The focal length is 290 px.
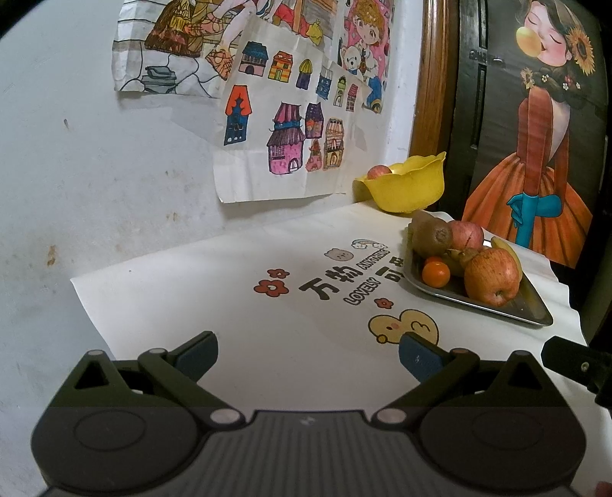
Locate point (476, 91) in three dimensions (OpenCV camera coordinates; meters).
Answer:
(0.587, -0.601, 0.720)

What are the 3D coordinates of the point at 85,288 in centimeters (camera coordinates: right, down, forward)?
(-20.4, 2.1, 20.1)

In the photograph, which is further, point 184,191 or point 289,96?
point 289,96

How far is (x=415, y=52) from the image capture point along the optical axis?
60.5cm

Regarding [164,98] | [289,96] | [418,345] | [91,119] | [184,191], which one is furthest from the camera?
[289,96]

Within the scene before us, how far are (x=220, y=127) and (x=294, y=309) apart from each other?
234mm

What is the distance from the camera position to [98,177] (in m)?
0.206

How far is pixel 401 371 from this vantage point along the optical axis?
182 mm

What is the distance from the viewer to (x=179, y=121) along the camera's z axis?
258 mm

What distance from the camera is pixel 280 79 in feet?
1.125

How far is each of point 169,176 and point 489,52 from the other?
109.6 centimetres

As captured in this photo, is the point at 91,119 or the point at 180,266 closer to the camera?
the point at 91,119

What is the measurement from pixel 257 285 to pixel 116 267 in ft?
0.491

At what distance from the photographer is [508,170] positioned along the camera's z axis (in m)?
0.783

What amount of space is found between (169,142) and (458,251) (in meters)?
0.368

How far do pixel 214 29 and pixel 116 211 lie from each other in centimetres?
23.5

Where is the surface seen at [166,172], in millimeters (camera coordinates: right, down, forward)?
(-154, -101, 270)

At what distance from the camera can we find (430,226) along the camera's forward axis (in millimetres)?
340

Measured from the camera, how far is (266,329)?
0.684 ft

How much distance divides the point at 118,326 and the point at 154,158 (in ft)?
0.579

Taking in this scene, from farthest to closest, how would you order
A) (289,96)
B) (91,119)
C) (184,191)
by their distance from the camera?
1. (289,96)
2. (184,191)
3. (91,119)

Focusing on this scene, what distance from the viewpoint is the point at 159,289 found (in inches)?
8.89

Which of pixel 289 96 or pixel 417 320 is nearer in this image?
pixel 417 320
